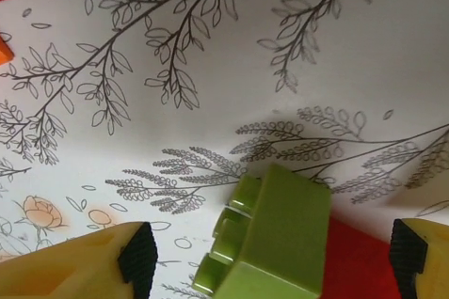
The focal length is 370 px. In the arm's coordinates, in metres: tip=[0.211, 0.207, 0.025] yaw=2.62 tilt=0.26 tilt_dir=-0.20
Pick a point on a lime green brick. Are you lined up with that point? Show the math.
Lime green brick: pixel (270, 246)
Spot straight below the gripper: (273, 236)
Error right in the picture ≈ 0.001 m
Error up in the picture ≈ 0.008 m, ignoring height (the point only appears below the landing spot because of the viewpoint)
Picture right, in the arm's axes = (cos(yaw), sin(yaw)) = (cos(2.62), sin(2.62)) = (-0.867, 0.498)
Picture up, in the arm's axes = (-sin(yaw), cos(yaw)) = (-0.498, -0.867)
Move = error right * picture right + error up * picture up = 0.001 * (-0.867, 0.498) + 0.008 * (-0.498, -0.867) = (-0.005, -0.006) m
Goal = tip + move = (0.211, 0.207) + (-0.005, -0.006) = (0.206, 0.201) m
Distance to move = sqrt((-0.005)^2 + (-0.006)^2) = 0.008 m
Lined up (within 0.02 m)? 0.008 < 0.02, so yes
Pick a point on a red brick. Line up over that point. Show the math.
Red brick: pixel (365, 286)
Spot straight below the gripper: (273, 236)
Error right in the picture ≈ 0.025 m
Error up in the picture ≈ -0.017 m
Picture right, in the arm's axes = (cos(yaw), sin(yaw)) = (cos(2.62), sin(2.62)) = (-0.867, 0.498)
Picture up, in the arm's axes = (-sin(yaw), cos(yaw)) = (-0.498, -0.867)
Move = error right * picture right + error up * picture up = 0.025 * (-0.867, 0.498) + (-0.017) * (-0.498, -0.867) = (-0.013, 0.027) m
Goal = tip + move = (0.211, 0.207) + (-0.013, 0.027) = (0.198, 0.234) m
Distance to move = sqrt((-0.013)^2 + 0.027^2) = 0.030 m
Lined up already (within 0.02 m)? 0.030 >= 0.02, so no
